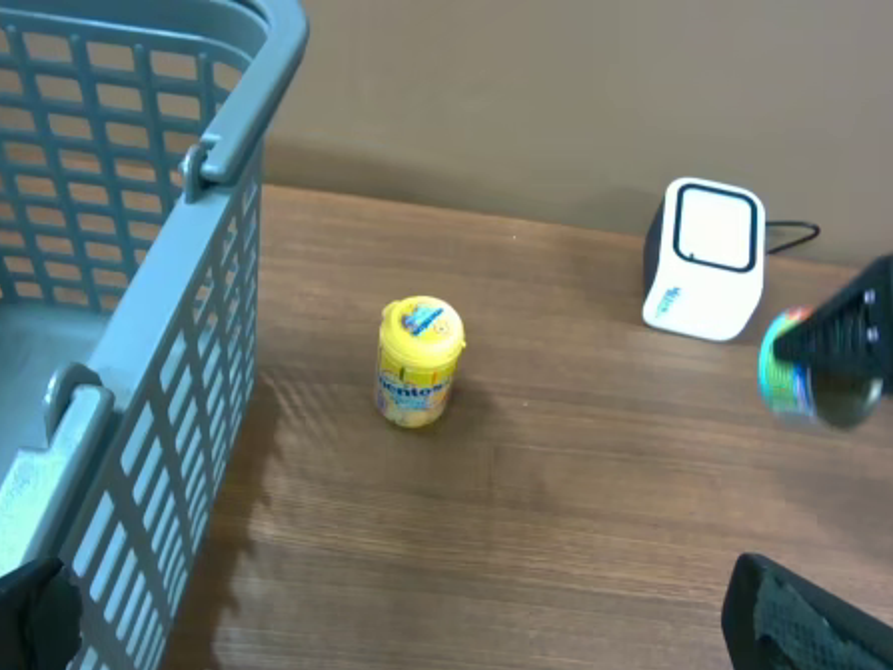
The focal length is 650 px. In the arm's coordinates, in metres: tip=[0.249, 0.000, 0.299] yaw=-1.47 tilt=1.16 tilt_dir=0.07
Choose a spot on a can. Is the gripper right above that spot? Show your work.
Can: pixel (422, 329)
Going straight down, the gripper lands: below the image
Offset right in the image ≈ 0.031 m
Offset up in the image ≈ 0.259 m
Image right, in the arm's axes = (cos(yaw), sin(yaw)) = (cos(-1.47), sin(-1.47)) = (0.101, -0.995)
Image up, in the arm's axes = (-sin(yaw), cos(yaw)) = (0.995, 0.101)
Move = offset right * image right + offset up * image up = 0.031 * (0.101, -0.995) + 0.259 * (0.995, 0.101) = (0.261, -0.005) m
New position = tip + move = (0.249, 0.000) + (0.261, -0.005) = (0.510, -0.005) m
Distance to move = sqrt(0.261^2 + (-0.005)^2) = 0.261 m
Lined up (within 0.02 m)? 0.261 >= 0.02, so no
